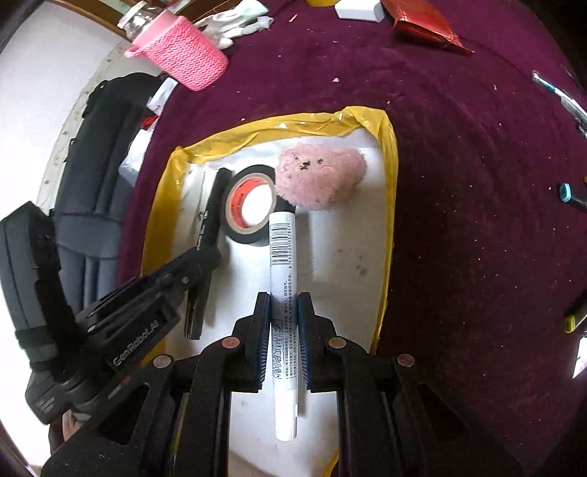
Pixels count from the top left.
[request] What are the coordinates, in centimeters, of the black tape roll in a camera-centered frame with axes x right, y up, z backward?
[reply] [-2.1, 4.9, -16.4]
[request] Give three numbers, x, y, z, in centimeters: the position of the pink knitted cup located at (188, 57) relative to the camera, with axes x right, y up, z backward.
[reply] [-12.5, 24.7, -20.7]
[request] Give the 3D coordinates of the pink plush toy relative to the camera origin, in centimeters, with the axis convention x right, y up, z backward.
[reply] [1.7, 3.7, -12.4]
